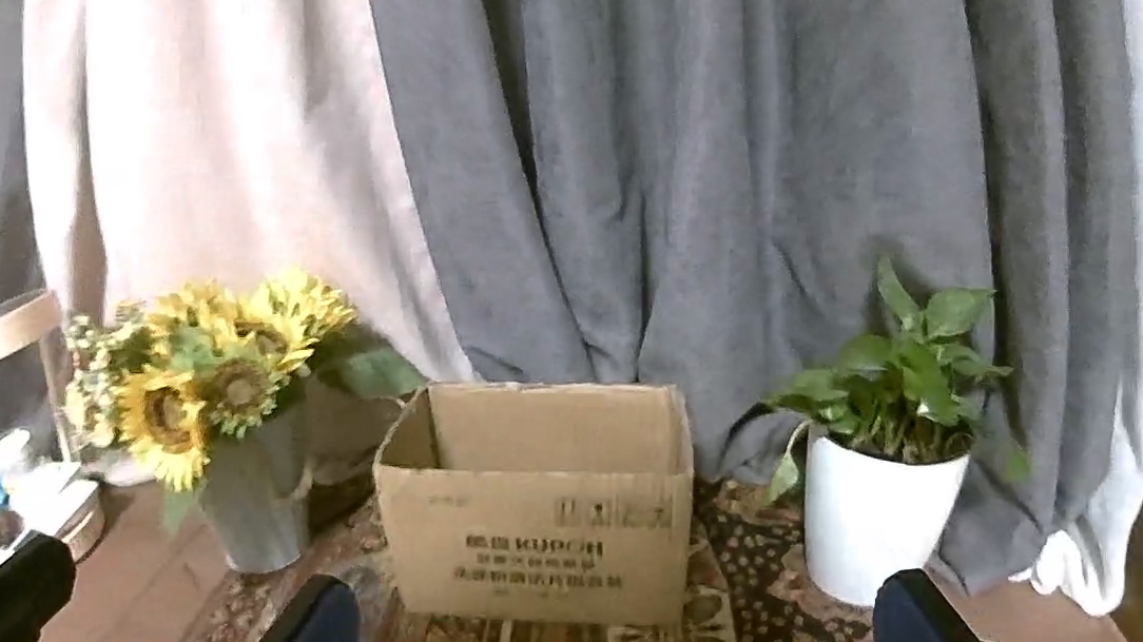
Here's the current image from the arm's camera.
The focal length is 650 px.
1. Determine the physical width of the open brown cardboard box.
22.5 cm
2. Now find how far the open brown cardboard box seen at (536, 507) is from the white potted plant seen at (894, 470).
25.5 cm
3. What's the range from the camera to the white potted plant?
43.2 cm
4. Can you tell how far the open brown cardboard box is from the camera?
44.3 cm
